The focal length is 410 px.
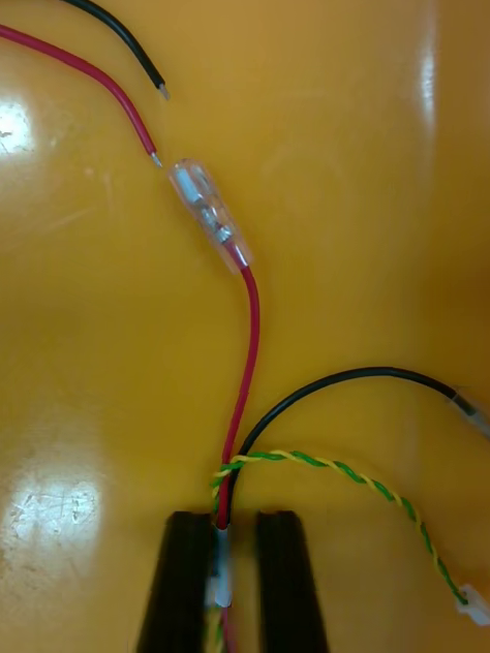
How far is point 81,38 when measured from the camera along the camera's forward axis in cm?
7.5

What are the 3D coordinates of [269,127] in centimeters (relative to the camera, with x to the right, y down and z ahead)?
(0.5, -3.9, 8.0)

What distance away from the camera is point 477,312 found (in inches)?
3.51

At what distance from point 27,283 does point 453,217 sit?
0.298 ft

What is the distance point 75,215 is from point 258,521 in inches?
3.24

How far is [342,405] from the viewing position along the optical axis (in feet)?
0.310

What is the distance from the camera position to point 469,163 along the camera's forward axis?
3.22 inches

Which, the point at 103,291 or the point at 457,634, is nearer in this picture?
the point at 103,291

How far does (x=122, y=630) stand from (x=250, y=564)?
0.042 metres

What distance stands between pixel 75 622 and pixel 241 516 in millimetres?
58

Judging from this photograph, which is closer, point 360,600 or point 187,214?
point 187,214

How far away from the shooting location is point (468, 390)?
0.094 m

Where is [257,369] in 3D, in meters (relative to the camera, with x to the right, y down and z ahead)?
(0.003, 0.010, 0.092)

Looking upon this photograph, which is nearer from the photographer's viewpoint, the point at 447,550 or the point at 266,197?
the point at 266,197

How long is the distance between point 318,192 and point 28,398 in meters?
0.079

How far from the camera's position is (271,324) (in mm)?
90

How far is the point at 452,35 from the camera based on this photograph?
0.250 feet

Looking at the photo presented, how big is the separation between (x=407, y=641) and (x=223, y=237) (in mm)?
119

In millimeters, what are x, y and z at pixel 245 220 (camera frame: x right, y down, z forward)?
(0, -22, 84)

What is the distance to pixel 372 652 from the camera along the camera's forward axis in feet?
0.371

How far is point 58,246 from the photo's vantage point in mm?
85
